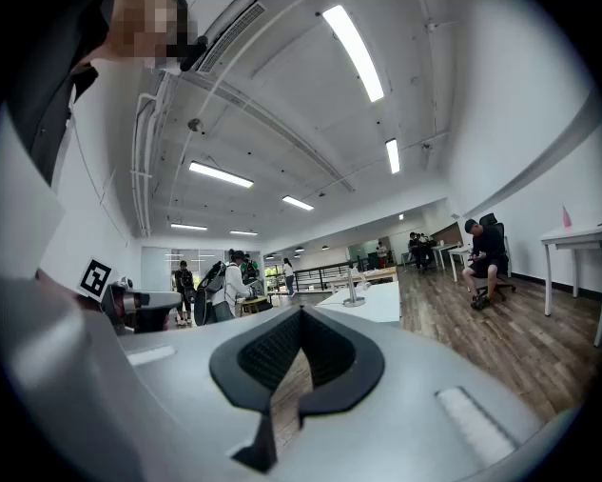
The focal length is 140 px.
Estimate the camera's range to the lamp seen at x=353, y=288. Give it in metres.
0.91m
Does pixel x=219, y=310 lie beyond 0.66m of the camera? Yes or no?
yes
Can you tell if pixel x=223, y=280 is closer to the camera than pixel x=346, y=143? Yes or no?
yes
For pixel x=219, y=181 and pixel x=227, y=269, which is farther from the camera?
pixel x=219, y=181
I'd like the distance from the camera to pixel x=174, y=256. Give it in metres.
4.40m
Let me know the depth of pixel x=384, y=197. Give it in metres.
4.10m
